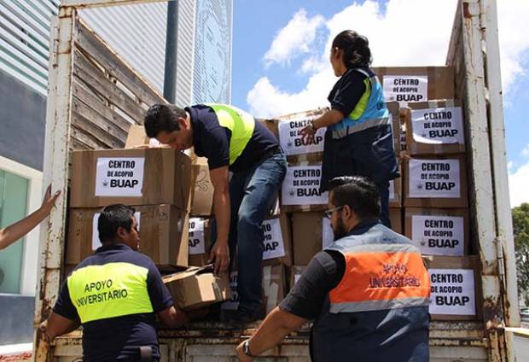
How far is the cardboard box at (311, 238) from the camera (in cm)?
320.7
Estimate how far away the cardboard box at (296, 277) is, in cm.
308.6
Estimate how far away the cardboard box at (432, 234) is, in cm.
311.5
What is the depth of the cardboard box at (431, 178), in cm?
319.9
